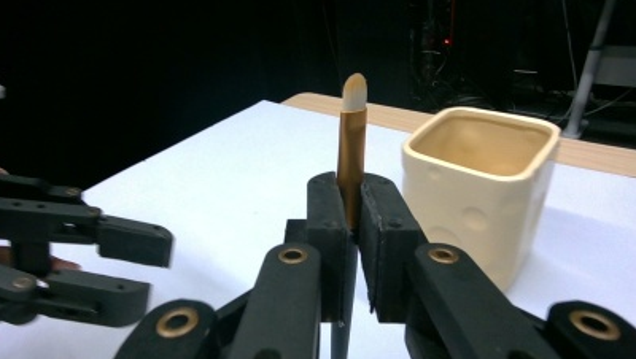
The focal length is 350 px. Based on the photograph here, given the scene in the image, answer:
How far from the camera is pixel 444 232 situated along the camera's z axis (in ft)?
0.762

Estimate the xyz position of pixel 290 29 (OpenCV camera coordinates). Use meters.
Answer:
(-0.117, -0.632, 1.451)

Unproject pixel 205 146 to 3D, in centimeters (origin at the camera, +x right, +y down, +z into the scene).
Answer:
(-17.0, -4.9, 52.4)

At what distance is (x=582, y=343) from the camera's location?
51 mm

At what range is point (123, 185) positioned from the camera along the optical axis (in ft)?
1.535

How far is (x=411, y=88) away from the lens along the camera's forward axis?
1651mm

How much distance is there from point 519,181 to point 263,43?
5.087 feet

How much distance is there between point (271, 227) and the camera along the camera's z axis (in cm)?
35.1

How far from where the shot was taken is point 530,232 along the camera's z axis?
23.9cm

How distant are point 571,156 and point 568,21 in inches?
59.36

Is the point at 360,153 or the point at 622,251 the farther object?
the point at 622,251

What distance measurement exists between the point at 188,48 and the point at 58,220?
1250 millimetres

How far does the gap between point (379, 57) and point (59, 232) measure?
5.025ft

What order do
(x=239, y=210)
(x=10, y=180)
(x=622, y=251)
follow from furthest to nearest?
1. (x=239, y=210)
2. (x=622, y=251)
3. (x=10, y=180)

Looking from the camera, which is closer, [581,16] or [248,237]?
[248,237]

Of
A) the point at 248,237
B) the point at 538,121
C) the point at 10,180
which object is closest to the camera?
the point at 10,180

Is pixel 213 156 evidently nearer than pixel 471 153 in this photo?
No

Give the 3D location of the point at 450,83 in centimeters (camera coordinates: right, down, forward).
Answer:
(73.5, -53.3, 191.4)

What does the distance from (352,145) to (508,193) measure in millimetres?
135

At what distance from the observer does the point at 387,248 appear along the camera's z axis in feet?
0.250

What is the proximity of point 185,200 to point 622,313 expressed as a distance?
0.411 metres

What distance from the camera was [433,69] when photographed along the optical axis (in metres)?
1.872

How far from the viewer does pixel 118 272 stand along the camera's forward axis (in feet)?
1.085
